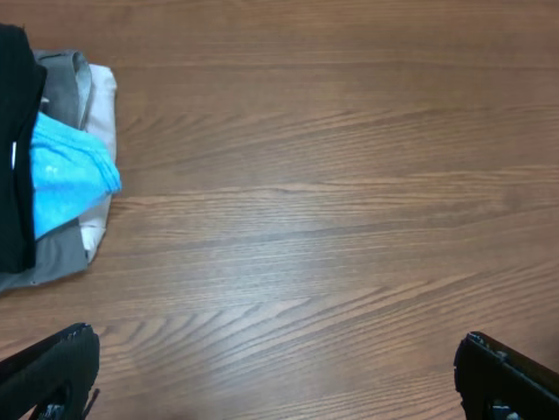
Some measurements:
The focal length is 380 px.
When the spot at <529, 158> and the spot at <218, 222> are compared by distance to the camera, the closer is the spot at <218, 222>.
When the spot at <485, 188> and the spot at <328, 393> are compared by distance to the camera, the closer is the spot at <328, 393>.
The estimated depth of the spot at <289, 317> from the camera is 48.8 centimetres.
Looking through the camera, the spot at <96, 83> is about 50.5 centimetres away.
